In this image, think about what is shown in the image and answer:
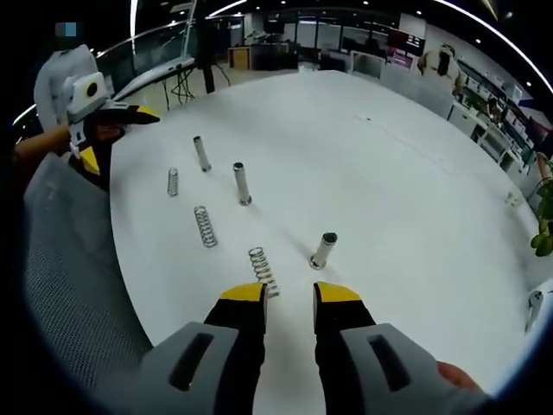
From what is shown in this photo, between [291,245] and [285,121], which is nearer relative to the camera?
[291,245]

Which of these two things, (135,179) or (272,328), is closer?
(272,328)

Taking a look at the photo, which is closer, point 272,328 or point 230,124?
point 272,328

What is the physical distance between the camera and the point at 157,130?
0.383 meters

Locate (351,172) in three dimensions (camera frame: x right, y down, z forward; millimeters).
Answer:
(106, -50, 268)

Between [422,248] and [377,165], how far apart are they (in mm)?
162

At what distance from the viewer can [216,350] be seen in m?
0.045

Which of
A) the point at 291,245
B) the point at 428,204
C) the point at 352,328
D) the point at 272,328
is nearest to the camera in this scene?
the point at 352,328

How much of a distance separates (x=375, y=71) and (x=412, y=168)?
1.942 m

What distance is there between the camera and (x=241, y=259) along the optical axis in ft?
0.590

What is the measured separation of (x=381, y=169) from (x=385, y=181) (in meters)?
0.029

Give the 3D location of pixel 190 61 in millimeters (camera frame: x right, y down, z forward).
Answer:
(-255, -393, 339)

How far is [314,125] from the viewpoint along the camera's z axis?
36.4cm

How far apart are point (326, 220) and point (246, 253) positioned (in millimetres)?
98

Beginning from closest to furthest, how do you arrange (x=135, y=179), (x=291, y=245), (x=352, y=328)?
1. (x=352, y=328)
2. (x=291, y=245)
3. (x=135, y=179)

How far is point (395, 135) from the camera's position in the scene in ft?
1.215

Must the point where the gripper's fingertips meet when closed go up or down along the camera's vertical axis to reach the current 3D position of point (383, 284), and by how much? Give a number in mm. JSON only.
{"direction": "down", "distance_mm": 23}

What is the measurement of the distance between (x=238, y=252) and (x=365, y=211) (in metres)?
0.165

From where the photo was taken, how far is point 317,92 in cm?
52.9

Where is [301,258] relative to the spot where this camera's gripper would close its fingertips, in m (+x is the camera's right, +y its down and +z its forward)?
(0.016, -0.007, 0.056)

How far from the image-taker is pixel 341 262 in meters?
0.178

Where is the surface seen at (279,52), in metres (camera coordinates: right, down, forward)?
(-0.086, -3.759, 3.364)

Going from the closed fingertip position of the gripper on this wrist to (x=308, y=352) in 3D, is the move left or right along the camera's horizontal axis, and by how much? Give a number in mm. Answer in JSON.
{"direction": "right", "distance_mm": 19}

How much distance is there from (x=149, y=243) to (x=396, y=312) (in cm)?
29.9

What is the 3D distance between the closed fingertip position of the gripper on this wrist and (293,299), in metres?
0.040

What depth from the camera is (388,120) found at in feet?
1.401

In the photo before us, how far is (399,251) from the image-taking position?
7.19 inches
